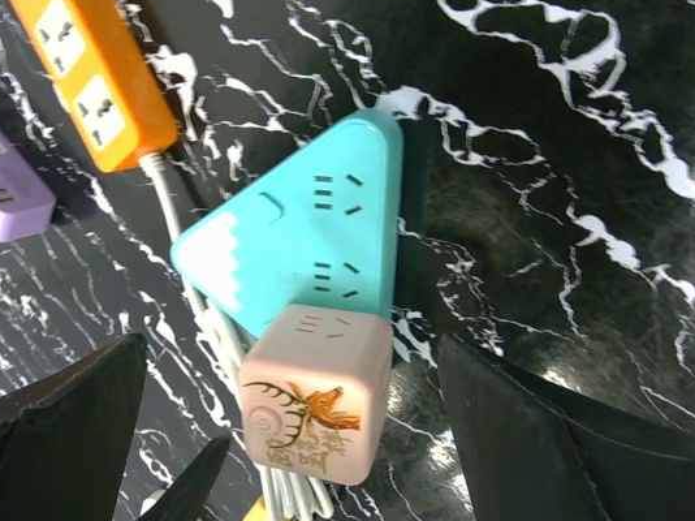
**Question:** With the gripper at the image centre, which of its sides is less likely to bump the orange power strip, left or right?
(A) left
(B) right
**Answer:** B

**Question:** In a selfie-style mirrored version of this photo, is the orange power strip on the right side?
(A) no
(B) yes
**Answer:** B

